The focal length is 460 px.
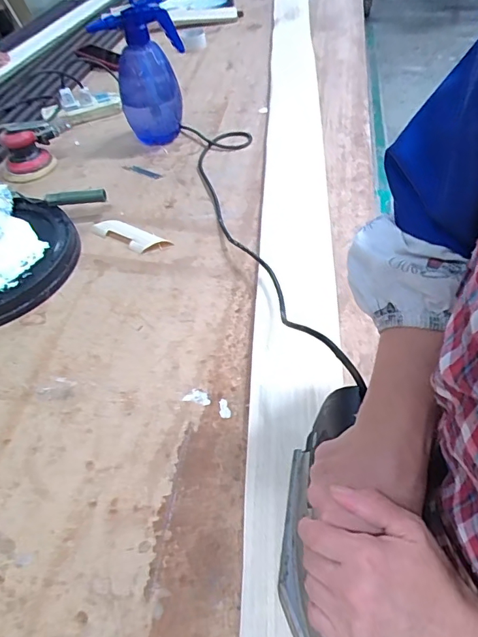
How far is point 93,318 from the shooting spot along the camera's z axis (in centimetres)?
68.7

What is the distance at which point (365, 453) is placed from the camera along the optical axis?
0.318m

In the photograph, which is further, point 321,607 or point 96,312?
point 96,312

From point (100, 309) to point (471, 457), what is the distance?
580mm

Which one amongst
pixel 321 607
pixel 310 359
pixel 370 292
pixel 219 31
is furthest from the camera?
pixel 219 31

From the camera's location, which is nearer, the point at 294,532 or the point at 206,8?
the point at 294,532

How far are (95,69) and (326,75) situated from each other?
0.622 metres

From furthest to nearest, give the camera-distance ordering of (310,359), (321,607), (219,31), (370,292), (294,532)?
(219,31) → (310,359) → (294,532) → (370,292) → (321,607)

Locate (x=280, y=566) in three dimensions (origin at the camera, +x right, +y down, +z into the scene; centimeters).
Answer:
(3.8, 22.7, 41.8)

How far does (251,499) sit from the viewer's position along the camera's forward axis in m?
0.471

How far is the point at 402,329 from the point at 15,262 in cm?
64.0

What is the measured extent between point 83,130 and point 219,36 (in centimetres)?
65.5

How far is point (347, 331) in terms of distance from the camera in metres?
0.628

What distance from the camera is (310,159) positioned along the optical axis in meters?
1.760

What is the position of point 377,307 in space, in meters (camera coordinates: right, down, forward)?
(0.106, -0.008, 0.352)

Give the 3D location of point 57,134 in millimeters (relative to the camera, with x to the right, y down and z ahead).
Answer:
(-394, -400, 989)

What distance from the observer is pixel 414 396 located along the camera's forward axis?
0.309 meters

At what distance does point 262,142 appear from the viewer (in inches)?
40.39

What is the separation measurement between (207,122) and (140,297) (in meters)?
0.588

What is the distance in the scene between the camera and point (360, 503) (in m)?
0.296

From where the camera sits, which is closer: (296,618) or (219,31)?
(296,618)

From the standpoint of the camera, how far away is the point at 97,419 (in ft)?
1.859

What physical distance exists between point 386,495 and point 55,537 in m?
0.355
